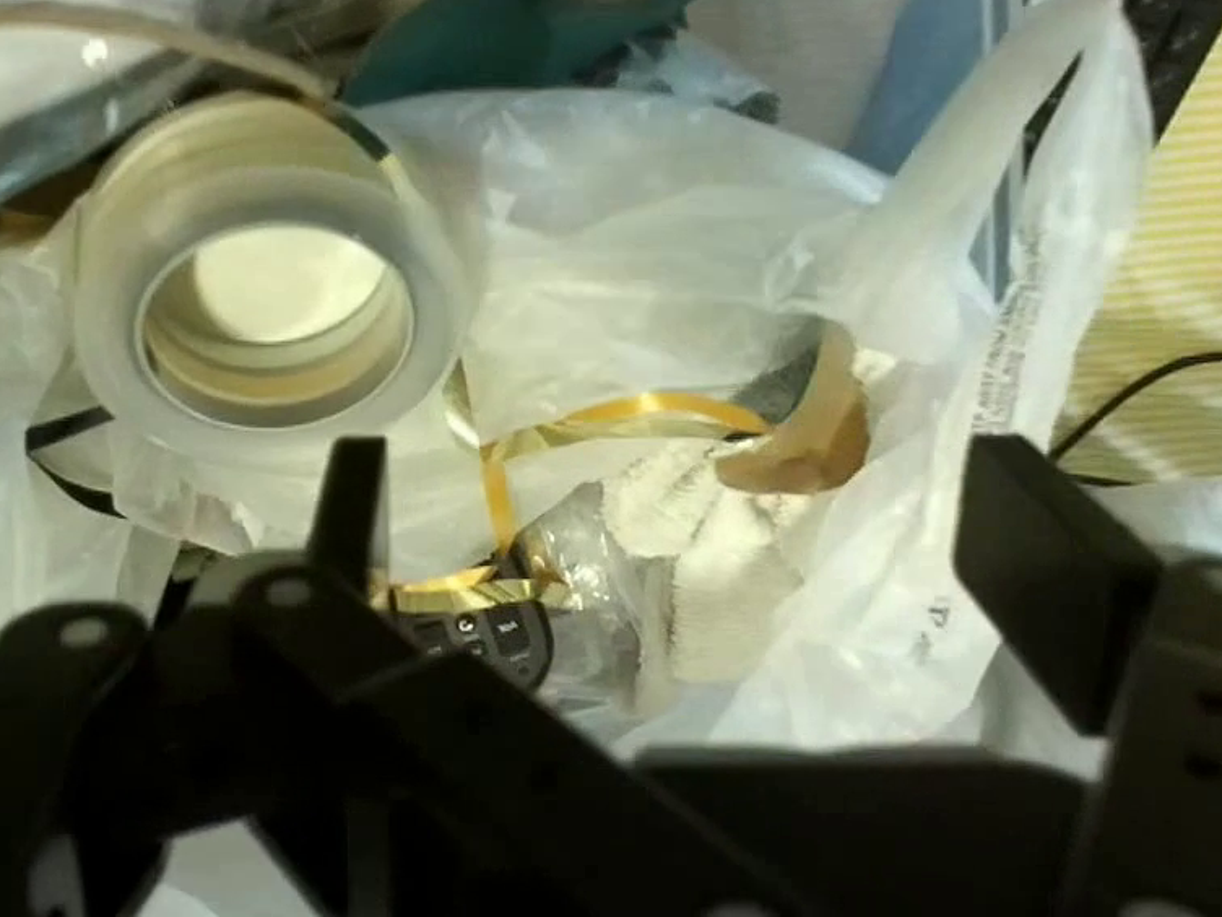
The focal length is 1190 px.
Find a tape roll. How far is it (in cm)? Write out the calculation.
Position in the image: (268, 272)
Opposite edges: (249, 94), (285, 445)
Span in the image = √((285 − 249)² + (445 − 94)²) = 353 px
Physical span ≈ 7.5 cm
Depth = focal length × physical span ÷ span in the image = 1190 × 7.5 ÷ 353 = 25.3 cm
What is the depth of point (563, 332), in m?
0.27
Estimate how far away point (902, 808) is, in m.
0.09
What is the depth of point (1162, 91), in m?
0.55
